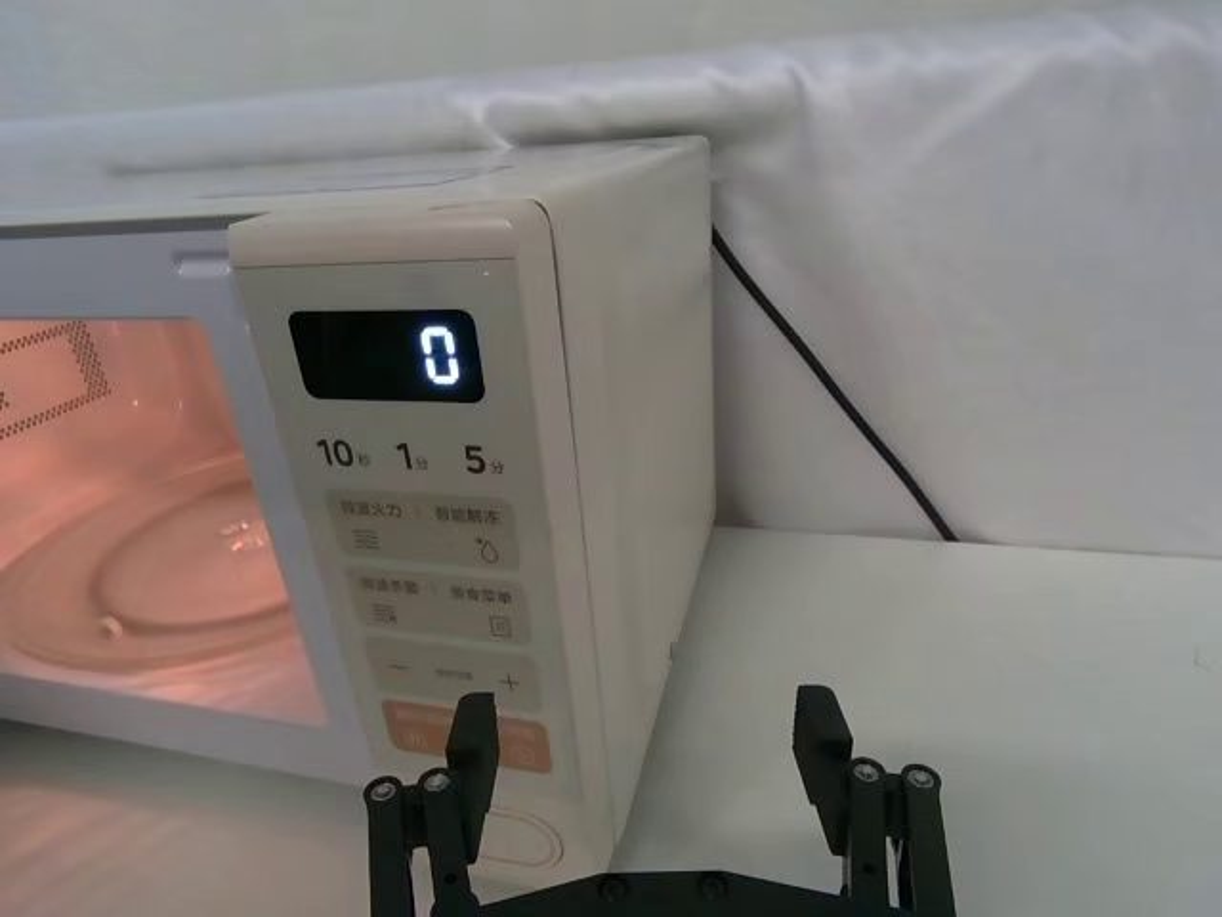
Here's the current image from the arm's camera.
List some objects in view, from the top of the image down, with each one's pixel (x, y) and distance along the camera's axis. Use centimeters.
1. white cloth: [1003, 243]; 39.3 cm
2. white microwave oven: [300, 463]; 21.1 cm

